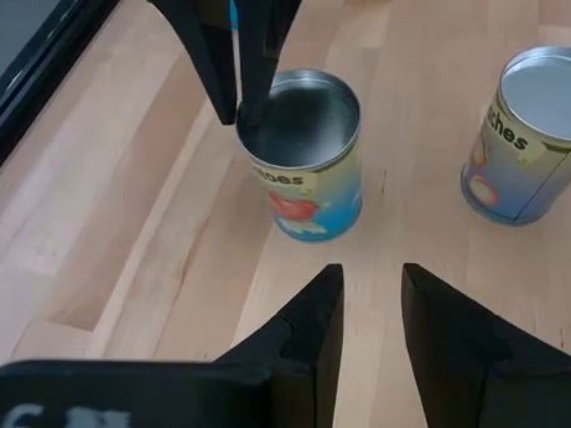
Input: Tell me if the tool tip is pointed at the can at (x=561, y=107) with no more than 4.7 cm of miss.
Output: no
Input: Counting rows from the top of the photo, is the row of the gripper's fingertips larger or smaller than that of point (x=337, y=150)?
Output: larger
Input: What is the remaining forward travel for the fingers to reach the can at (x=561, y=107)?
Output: 11.8 cm
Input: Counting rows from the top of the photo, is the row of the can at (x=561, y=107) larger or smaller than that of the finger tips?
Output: smaller
